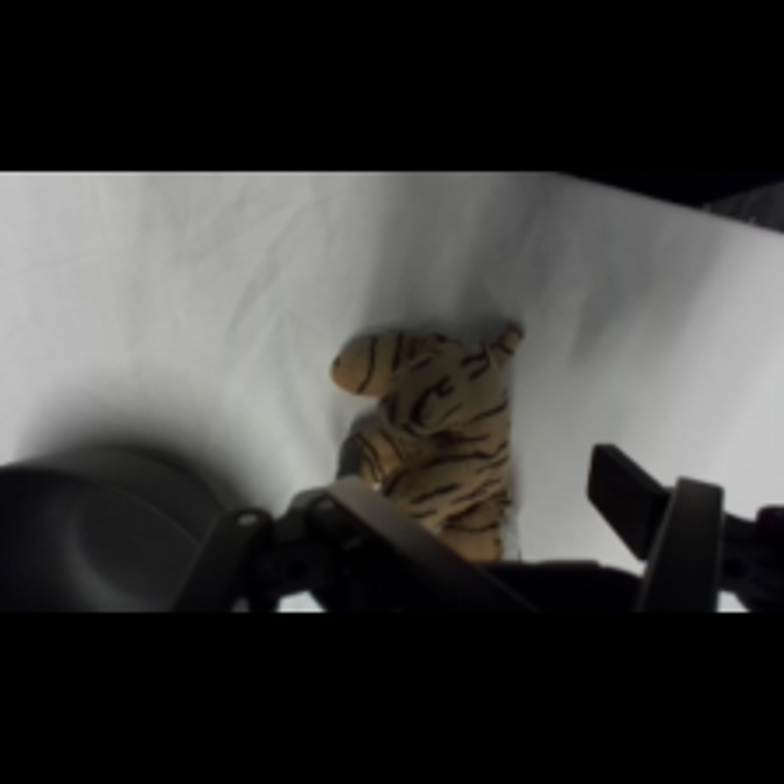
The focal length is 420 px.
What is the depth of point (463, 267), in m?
0.21
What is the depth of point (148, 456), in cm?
25.2
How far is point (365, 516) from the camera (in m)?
0.10
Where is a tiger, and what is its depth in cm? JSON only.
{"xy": [439, 449], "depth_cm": 18.3}
